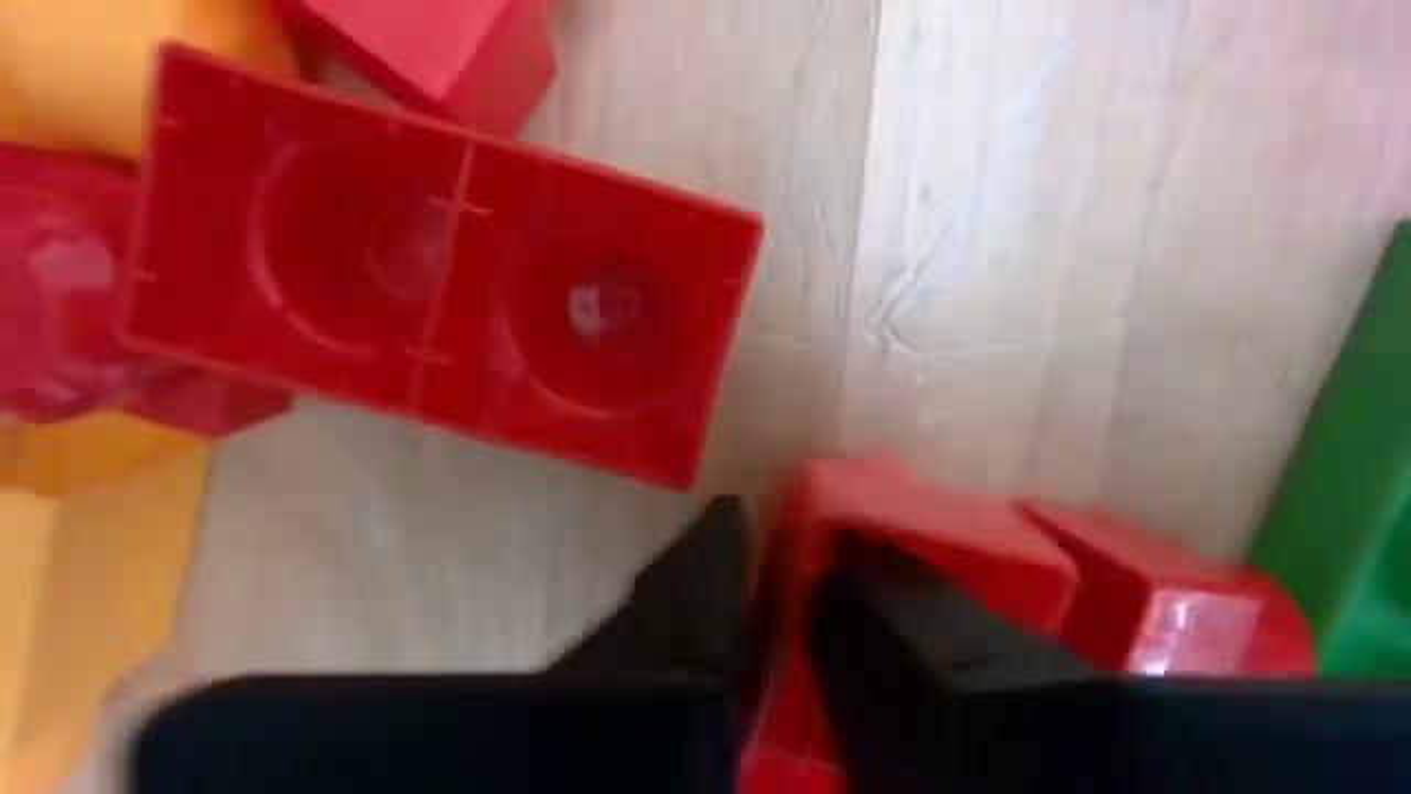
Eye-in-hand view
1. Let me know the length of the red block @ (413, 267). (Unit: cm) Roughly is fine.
The length of the red block @ (413, 267) is about 6 cm.
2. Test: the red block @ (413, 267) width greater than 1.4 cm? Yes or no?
Yes
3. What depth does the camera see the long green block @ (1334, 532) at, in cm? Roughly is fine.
In this image, the depth of the long green block @ (1334, 532) is roughly 12 cm.
